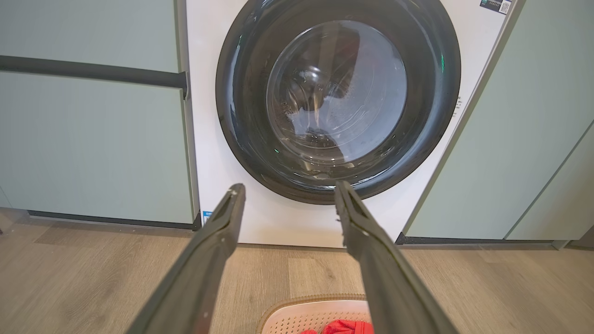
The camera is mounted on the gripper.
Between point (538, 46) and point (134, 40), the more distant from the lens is point (538, 46).
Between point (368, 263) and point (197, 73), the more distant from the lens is point (197, 73).
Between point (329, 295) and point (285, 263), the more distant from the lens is point (285, 263).
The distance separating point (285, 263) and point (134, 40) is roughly 658 mm.
